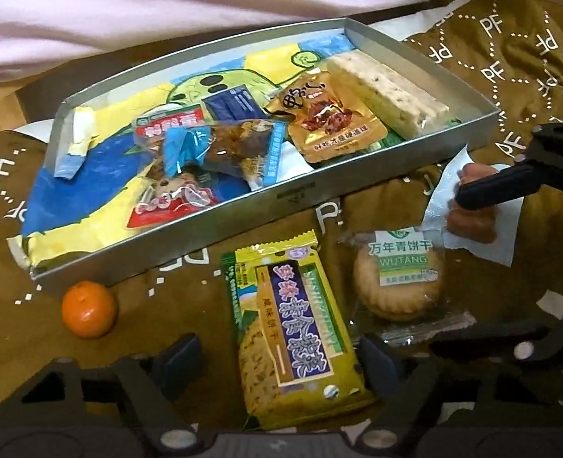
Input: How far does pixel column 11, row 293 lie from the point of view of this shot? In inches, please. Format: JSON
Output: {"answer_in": 6.8}
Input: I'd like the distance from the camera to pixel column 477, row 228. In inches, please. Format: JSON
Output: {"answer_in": 7.6}
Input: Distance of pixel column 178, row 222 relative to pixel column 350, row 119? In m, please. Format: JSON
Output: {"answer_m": 0.145}
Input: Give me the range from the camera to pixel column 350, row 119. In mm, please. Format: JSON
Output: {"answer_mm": 240}
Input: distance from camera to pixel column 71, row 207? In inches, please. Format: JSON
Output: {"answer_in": 8.9}
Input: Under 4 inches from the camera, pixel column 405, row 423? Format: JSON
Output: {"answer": true}
